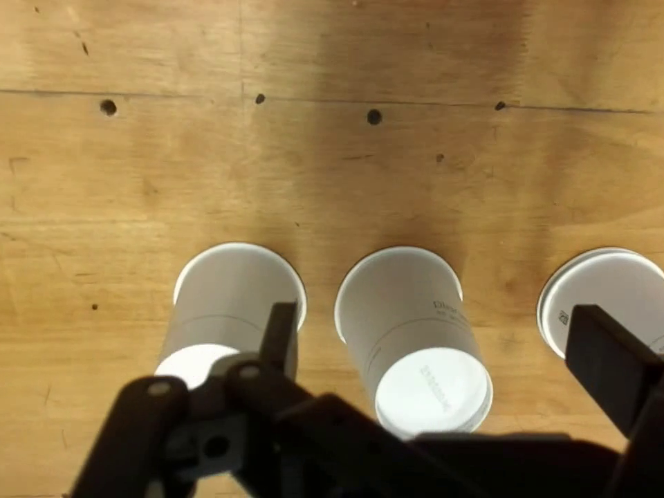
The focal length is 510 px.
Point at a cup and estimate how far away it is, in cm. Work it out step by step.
Pixel: (402, 324)
Edges: (354, 363), (470, 326)
Apparent size = √((470 - 354)² + (363 - 326)²) = 122 px
True size ≈ 6.7 cm
Distance = focal length × true size / apparent size = 510 × 6.7 / 122 = 28.0 cm
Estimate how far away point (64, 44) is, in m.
0.288
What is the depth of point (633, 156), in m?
0.327
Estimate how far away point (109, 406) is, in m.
0.371
